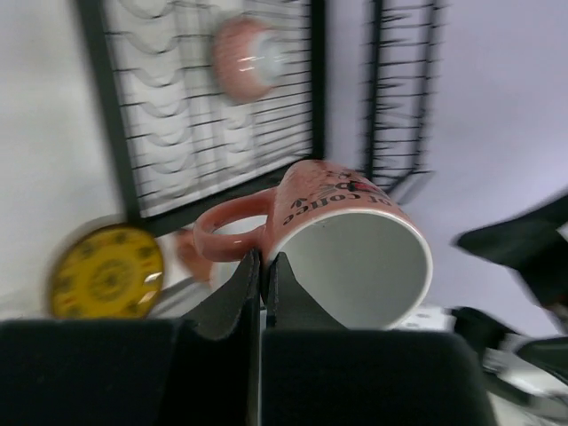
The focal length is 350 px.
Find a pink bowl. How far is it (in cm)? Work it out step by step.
Location: (247, 53)
Edge pixels: (213, 67), (280, 49)
Size in the image = sqrt((280 - 213)^2 + (67 - 49)^2) = 69 px
Physical size: about 9.6 cm
Distance = focal length * physical size / size in the image = 350 * 9.6 / 69 = 48.7 cm
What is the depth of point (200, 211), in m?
0.462
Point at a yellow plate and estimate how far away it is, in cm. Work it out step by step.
Location: (109, 274)
Edge pixels: (53, 271), (163, 271)
Size in the image = 163 - 53 = 110 px
Physical size: about 13.6 cm
Distance = focal length * physical size / size in the image = 350 * 13.6 / 110 = 43.3 cm
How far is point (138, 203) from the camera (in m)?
0.368
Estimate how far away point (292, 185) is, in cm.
16.6
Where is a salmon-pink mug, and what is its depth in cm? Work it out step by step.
Location: (358, 255)
Edge pixels: (242, 197), (428, 286)
Size in the image = sqrt((428 - 242)^2 + (286 - 197)^2) = 206 px
Physical size: about 10.0 cm
Distance = focal length * physical size / size in the image = 350 * 10.0 / 206 = 17.0 cm
